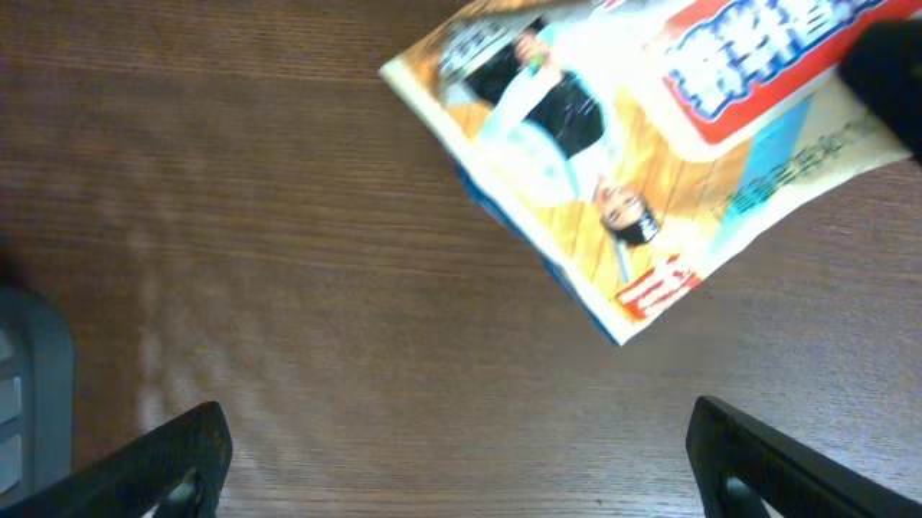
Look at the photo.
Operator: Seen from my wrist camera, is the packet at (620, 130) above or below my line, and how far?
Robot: Up 4.3 centimeters.
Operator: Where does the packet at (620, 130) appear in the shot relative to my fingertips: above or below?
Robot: Above.
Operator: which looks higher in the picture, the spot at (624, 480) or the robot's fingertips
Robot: The robot's fingertips.
